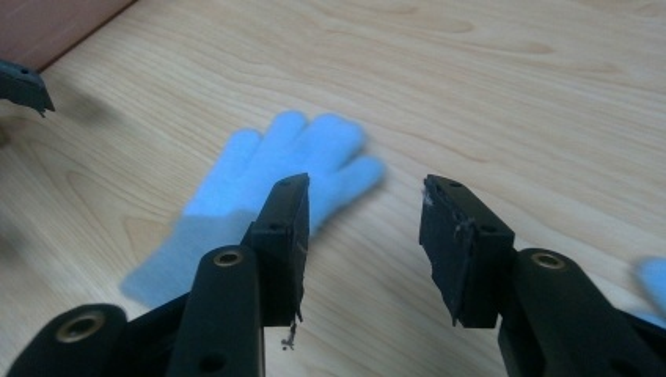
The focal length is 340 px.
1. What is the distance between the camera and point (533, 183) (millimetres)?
167 millimetres
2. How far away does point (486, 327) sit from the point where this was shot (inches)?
3.1 inches
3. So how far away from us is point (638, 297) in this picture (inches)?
5.4 inches
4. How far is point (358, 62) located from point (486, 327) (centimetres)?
18.4 centimetres
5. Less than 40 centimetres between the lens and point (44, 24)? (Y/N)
Y
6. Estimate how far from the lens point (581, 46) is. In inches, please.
8.1 inches
